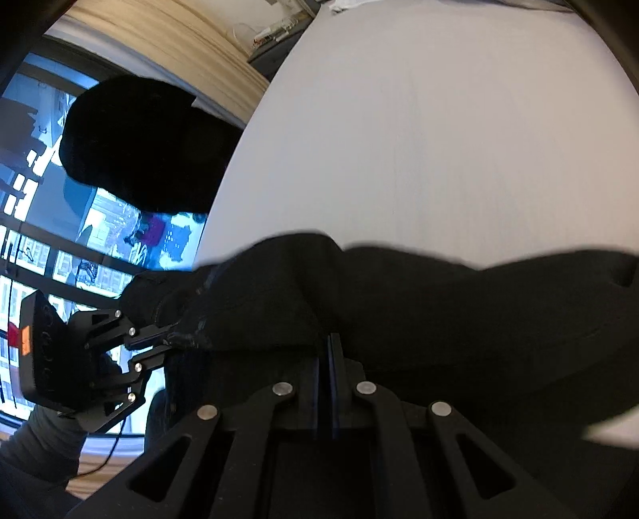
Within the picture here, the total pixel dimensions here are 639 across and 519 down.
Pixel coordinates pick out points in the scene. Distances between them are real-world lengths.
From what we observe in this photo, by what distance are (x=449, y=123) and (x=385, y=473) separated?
24.0cm

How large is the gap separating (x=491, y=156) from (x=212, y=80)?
1.63 m

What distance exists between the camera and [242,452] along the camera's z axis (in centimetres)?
5.0

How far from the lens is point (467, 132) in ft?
0.50

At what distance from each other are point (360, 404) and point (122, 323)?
20.3 cm

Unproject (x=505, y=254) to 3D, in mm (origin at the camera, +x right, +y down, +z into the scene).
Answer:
(118, -14, 123)

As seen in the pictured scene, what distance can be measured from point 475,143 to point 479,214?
2.64 inches

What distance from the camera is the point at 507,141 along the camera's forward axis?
0.13m

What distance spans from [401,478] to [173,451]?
6.1cm

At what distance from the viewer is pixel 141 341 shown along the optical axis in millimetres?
156

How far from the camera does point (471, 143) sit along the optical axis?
0.486 ft

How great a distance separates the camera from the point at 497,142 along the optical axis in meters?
0.13

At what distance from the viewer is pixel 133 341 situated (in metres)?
0.15

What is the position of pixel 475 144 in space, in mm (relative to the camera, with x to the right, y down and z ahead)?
(125, -106, 146)

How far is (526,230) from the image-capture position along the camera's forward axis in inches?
4.51

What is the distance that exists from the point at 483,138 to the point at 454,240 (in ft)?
0.32

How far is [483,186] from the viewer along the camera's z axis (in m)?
0.14

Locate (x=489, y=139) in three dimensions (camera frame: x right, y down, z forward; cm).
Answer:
(13.7, -11.0, 13.8)

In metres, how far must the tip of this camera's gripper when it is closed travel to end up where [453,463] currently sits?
0.09
